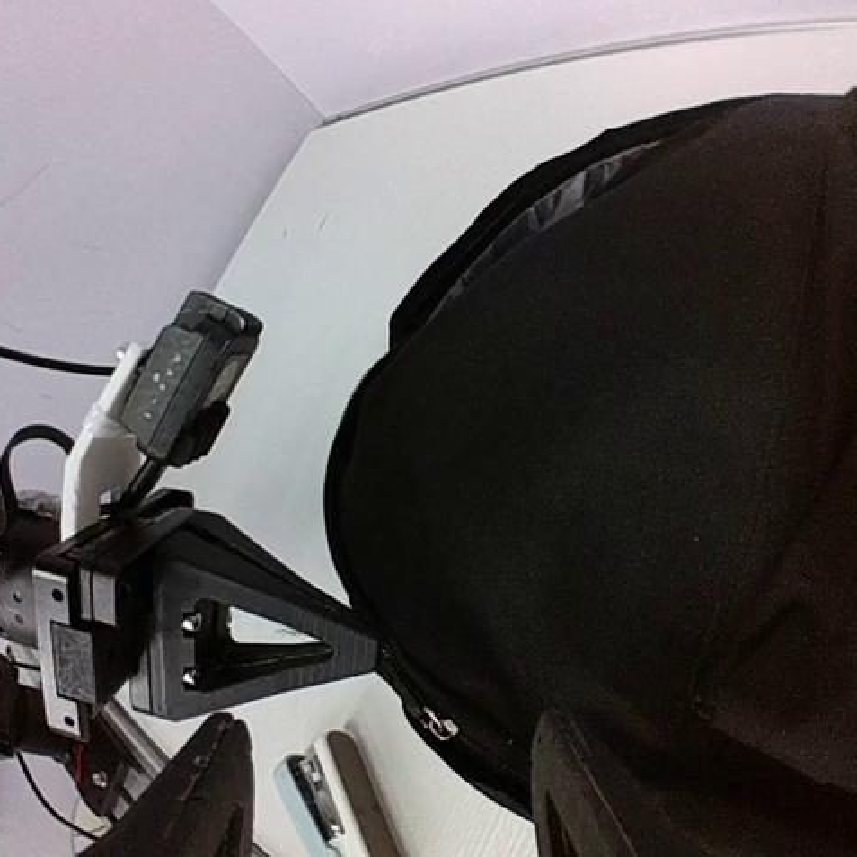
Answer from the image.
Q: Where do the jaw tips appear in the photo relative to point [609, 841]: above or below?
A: Above.
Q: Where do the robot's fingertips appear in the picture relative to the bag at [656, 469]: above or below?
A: Below.
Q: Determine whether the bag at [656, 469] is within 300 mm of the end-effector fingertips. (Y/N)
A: Y.
